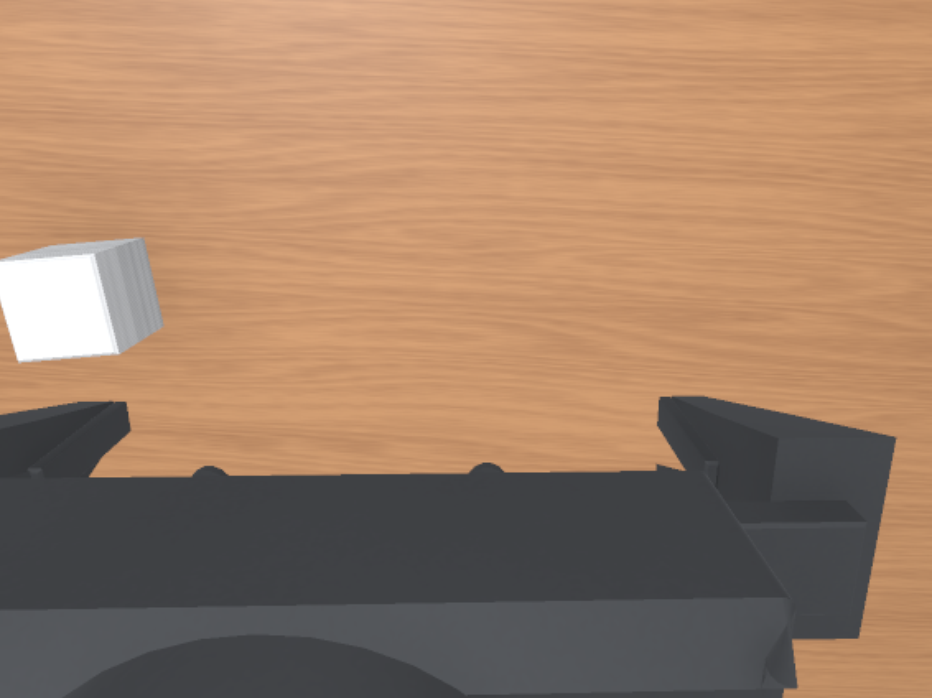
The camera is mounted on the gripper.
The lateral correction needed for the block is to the left.
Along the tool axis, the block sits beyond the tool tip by 6.1 centimetres.
